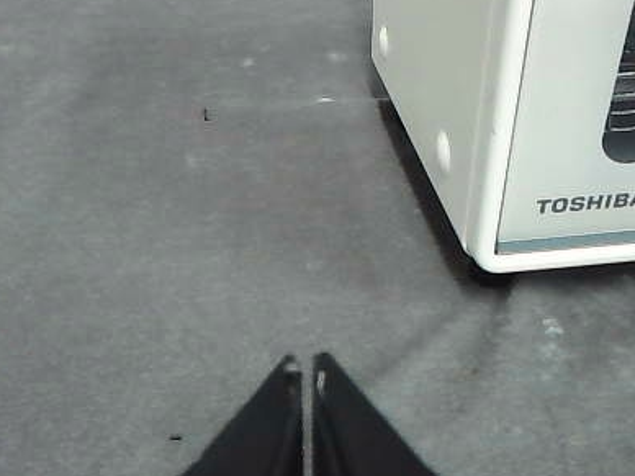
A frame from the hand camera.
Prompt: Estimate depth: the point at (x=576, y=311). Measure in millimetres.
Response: 309mm.

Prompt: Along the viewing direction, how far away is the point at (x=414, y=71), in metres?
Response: 0.351m.

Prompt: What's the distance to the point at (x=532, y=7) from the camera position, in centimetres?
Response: 22.7cm.

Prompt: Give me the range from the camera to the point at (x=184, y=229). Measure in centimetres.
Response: 35.9cm.

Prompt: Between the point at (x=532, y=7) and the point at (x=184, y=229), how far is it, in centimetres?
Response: 19.7cm.

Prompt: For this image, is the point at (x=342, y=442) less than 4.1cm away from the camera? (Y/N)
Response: N.

